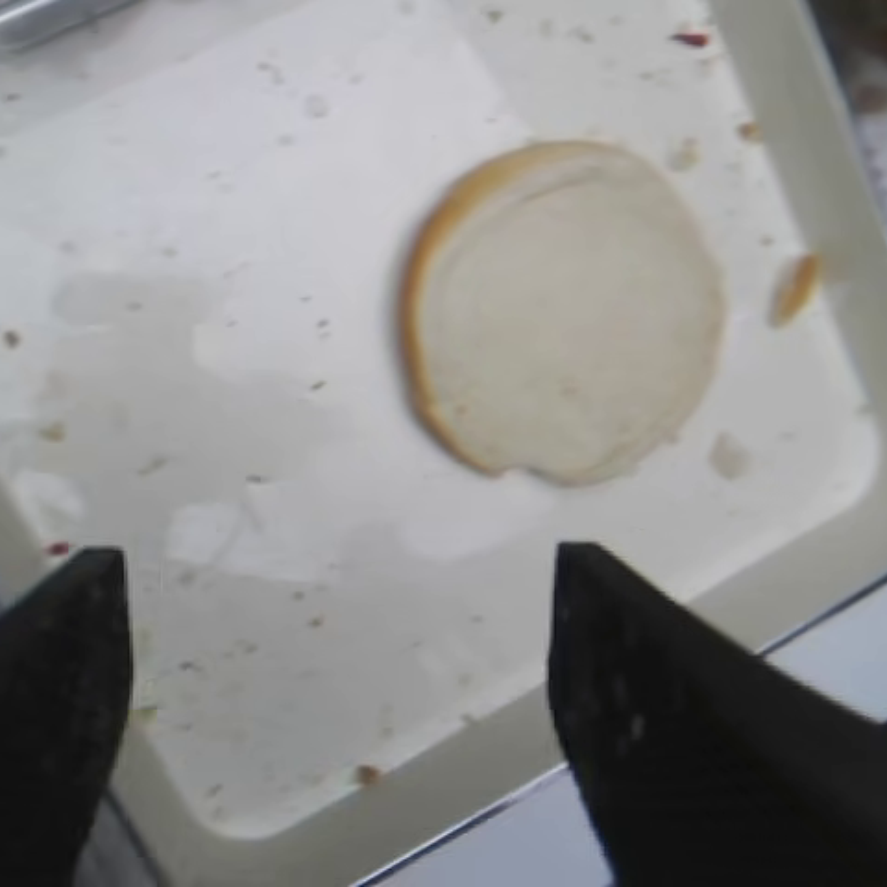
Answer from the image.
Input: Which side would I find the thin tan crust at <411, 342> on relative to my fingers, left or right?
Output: Right.
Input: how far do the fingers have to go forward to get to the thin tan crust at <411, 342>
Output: 0.126 meters.
